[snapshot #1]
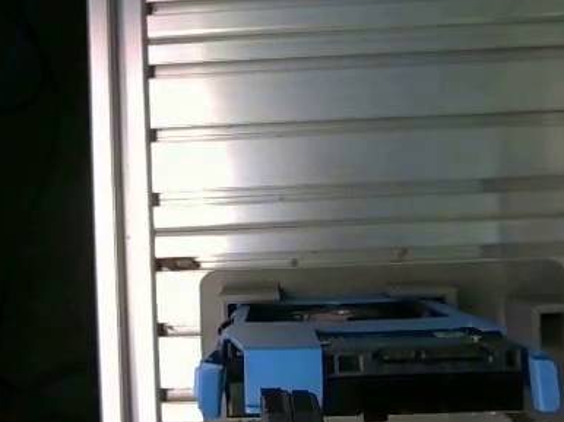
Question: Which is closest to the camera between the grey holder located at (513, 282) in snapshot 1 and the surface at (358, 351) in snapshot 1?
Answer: The surface at (358, 351) in snapshot 1 sits closer.

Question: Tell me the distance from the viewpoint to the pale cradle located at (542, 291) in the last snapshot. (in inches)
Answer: It's about 13.9 inches away.

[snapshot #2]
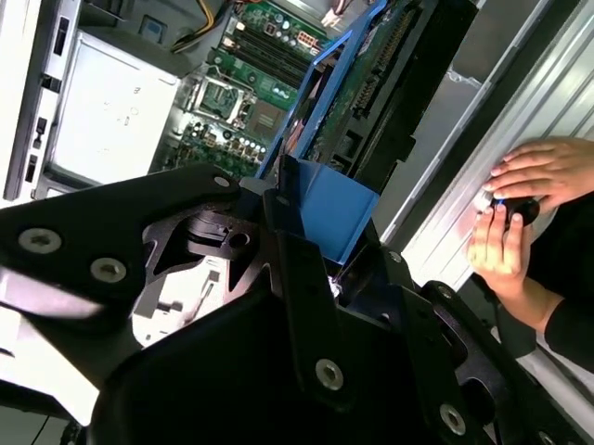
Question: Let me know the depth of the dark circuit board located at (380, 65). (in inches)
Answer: 4.8 inches or so.

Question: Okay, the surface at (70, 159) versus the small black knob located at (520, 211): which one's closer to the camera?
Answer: I'd say the surface at (70, 159).

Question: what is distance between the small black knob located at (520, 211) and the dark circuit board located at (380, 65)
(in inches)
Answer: Best guess: 19.4 inches.

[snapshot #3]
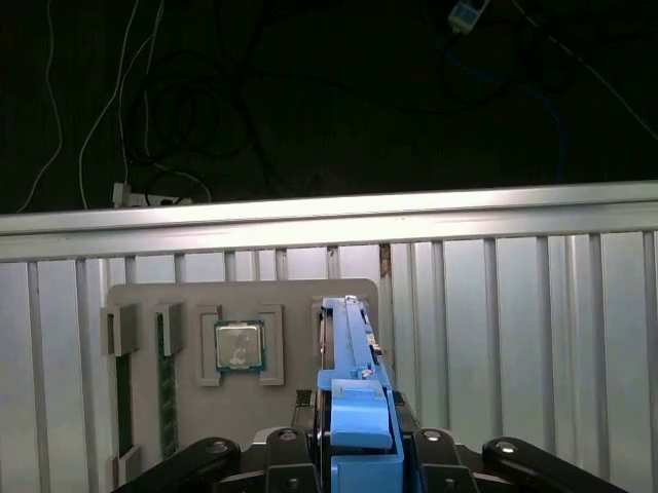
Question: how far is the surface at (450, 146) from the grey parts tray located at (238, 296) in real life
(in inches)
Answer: Around 38.7 inches.

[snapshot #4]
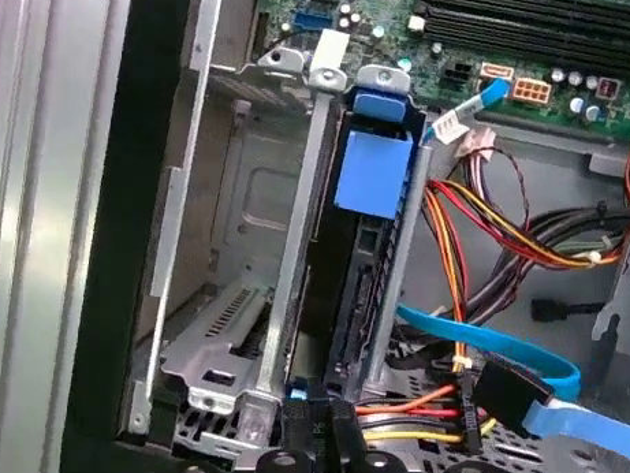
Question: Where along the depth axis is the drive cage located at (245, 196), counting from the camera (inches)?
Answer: 13.4 inches or so.

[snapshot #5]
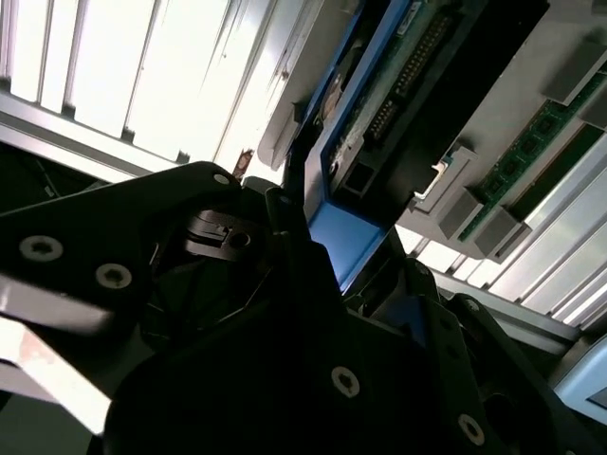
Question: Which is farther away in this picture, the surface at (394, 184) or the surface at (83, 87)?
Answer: My answer is the surface at (83, 87).

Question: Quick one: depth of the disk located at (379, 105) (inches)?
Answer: Close to 4.2 inches.

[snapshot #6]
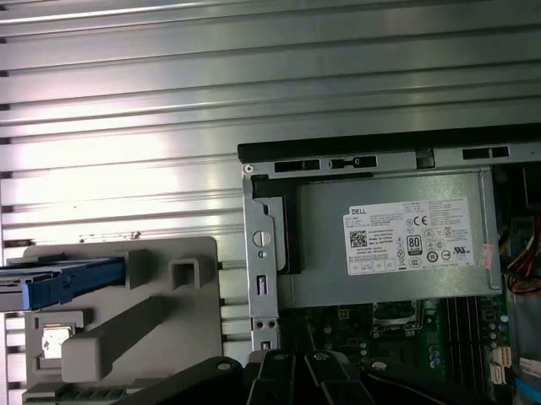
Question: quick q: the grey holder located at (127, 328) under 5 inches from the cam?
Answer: no

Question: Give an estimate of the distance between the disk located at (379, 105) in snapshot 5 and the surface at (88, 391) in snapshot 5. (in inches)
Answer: approx 3.8 inches

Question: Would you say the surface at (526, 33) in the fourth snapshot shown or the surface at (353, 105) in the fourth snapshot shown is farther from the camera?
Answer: The surface at (526, 33) in the fourth snapshot shown is the farther one.

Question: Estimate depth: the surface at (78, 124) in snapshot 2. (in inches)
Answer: 11.9 inches from the camera.

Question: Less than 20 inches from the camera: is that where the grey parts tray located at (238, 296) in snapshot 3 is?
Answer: yes

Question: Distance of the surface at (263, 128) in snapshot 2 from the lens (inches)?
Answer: About 18.0 inches from the camera.

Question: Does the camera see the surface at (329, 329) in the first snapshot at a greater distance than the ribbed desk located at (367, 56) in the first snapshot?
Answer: no

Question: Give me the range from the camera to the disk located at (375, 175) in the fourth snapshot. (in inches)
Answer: Close to 7.1 inches.

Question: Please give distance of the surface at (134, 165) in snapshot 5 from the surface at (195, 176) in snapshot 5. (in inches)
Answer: Roughly 7.6 inches.

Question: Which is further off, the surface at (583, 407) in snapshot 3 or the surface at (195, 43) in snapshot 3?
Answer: It's the surface at (195, 43) in snapshot 3.

